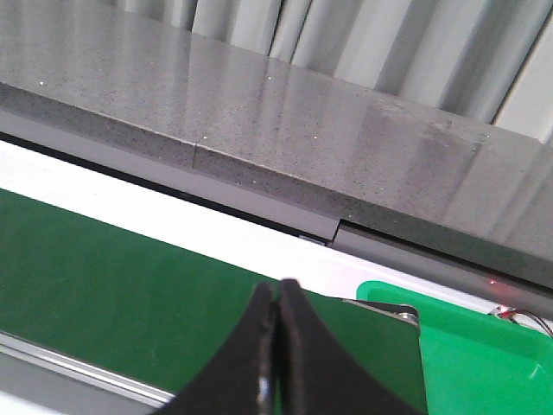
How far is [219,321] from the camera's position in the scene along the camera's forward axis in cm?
36.8

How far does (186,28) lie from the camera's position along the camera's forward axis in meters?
1.09

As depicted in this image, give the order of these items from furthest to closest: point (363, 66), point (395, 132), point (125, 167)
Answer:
point (363, 66), point (395, 132), point (125, 167)

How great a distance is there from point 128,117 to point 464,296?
529 mm

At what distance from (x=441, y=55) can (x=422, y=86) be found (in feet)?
0.26

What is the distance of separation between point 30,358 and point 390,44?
0.95 m

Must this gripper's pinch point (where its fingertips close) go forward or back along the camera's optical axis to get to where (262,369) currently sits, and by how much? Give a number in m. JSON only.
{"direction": "back", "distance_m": 0.044}

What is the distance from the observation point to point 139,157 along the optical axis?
609 mm

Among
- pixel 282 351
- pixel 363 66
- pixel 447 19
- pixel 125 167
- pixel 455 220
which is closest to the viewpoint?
pixel 282 351

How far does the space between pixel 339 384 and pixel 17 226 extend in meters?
0.42

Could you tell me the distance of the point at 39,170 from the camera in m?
0.61

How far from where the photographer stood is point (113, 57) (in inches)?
31.26

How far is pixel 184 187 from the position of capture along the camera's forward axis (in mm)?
615

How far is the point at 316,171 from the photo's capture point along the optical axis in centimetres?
59.3

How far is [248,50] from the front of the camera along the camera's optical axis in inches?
42.29

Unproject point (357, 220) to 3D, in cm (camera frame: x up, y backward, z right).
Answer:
(-3.0, -57.3, 10.5)

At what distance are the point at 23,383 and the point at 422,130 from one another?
0.77 metres

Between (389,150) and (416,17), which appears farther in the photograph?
(416,17)

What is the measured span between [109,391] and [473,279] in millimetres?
473

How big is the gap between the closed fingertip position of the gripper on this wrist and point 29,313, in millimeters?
293

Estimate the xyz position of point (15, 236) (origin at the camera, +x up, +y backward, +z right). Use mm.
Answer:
(-35, -392, -242)

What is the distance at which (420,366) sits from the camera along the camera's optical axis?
378mm

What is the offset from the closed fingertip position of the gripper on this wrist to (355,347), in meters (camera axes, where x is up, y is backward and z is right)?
(-0.100, -0.261, 0.067)

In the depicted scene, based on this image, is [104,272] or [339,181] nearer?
[104,272]

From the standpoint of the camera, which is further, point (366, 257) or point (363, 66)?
point (363, 66)

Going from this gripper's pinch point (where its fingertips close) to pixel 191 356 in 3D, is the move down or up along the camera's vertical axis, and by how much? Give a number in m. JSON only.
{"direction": "down", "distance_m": 0.092}

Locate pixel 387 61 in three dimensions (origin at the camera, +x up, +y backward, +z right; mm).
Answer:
(332, -1034, 262)
